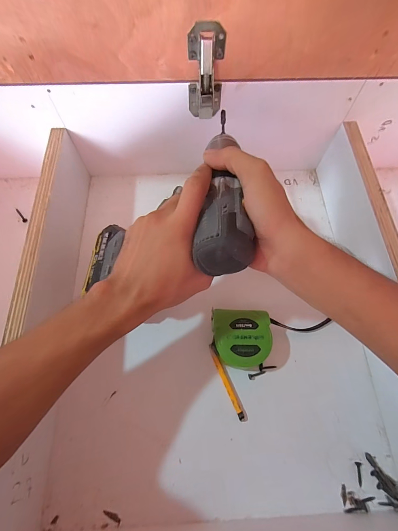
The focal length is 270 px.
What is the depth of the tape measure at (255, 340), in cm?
35.7
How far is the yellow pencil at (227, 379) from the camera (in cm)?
35.4
